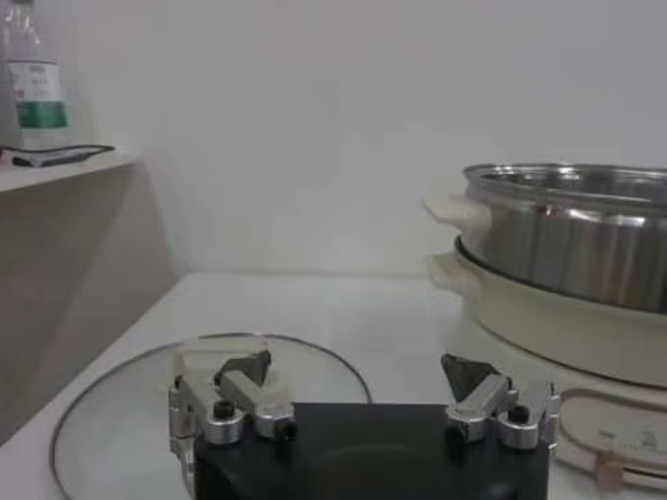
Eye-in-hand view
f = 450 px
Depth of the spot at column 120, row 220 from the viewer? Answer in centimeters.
80.6 cm.
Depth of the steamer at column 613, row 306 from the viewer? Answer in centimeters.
29.9 cm.
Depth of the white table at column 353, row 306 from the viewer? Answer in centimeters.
66.0 cm.
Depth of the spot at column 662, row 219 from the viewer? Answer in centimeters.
28.1 cm.
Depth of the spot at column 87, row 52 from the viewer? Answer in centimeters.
72.9 cm.
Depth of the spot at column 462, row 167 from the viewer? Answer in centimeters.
72.6 cm.
